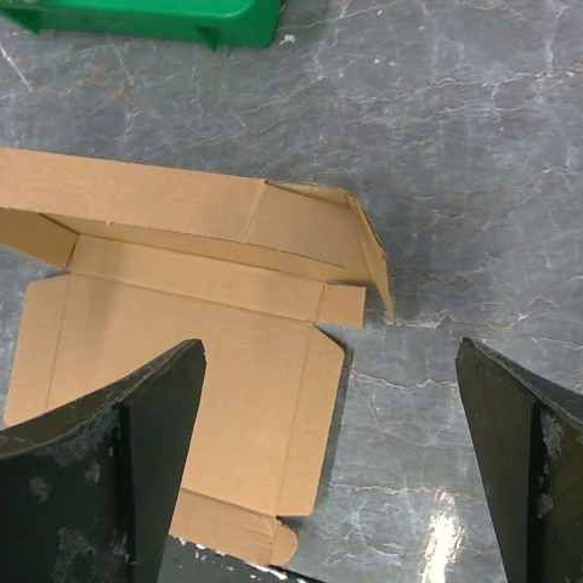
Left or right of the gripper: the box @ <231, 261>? left
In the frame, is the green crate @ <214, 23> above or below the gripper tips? Above
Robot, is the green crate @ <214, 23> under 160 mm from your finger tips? No
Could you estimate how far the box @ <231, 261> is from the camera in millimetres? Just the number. 325
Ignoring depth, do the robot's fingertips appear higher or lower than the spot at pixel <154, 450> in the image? Higher
